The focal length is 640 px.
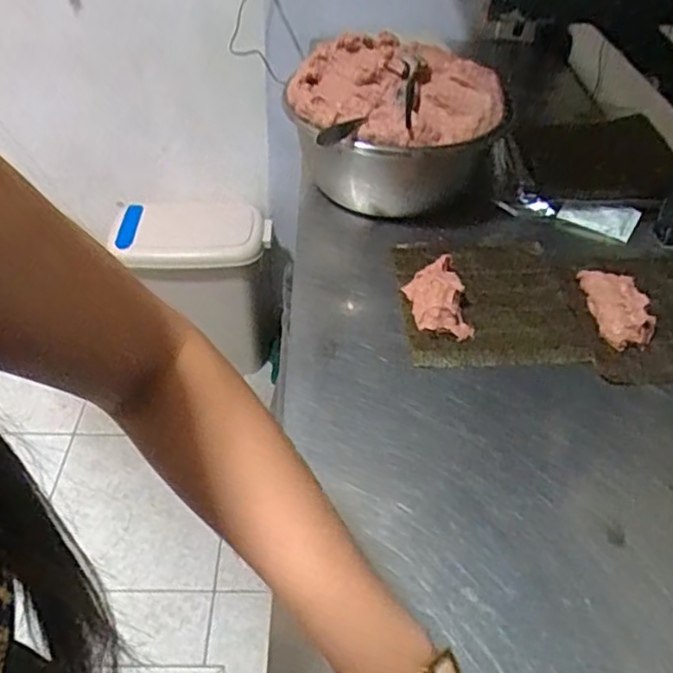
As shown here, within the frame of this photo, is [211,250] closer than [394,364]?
No

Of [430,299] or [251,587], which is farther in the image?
[251,587]

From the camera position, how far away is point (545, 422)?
598mm

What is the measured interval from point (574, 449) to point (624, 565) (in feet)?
0.36

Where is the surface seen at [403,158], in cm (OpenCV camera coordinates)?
(7.5, -19.8, 71.2)

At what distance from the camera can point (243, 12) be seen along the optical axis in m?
1.37

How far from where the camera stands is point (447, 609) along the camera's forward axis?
0.47 metres

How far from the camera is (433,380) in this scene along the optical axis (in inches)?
24.96

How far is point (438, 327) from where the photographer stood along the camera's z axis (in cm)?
67.1

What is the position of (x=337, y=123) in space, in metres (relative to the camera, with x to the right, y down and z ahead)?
(0.001, -0.248, 0.744)

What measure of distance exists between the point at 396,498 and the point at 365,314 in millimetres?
244

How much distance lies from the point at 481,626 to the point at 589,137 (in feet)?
2.34

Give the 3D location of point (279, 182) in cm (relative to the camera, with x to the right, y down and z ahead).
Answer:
(-13.3, -35.8, 149.2)

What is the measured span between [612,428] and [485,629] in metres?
0.24

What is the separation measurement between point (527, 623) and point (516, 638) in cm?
1.5

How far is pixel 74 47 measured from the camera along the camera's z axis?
1366 millimetres

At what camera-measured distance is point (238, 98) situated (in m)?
1.46

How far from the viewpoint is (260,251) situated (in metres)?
1.48

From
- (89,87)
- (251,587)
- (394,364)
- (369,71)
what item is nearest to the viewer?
(394,364)

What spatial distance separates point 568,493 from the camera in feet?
1.79

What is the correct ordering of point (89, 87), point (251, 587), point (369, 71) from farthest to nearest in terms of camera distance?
point (89, 87)
point (251, 587)
point (369, 71)

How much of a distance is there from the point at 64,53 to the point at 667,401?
135.1cm

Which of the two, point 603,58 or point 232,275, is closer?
point 603,58
